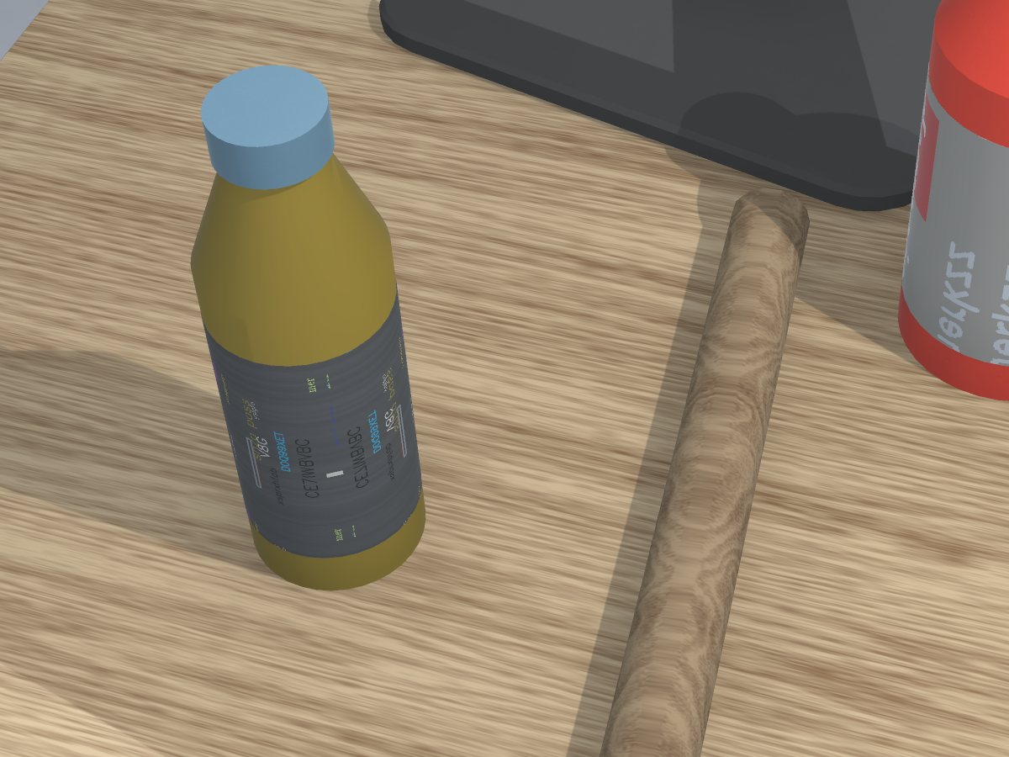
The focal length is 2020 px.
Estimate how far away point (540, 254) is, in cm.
65.7
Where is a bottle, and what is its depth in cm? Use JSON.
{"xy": [305, 337], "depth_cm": 49.4}
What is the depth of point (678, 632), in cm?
52.1
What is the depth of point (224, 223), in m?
0.48
